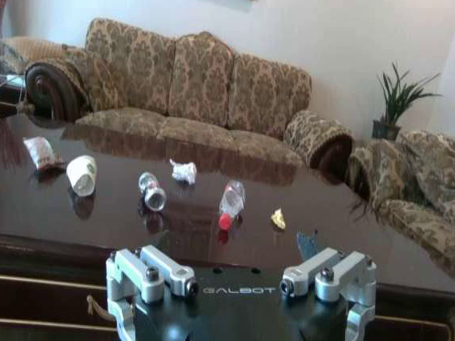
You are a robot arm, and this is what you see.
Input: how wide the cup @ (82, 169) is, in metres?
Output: 0.081
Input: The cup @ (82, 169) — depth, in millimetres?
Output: 751
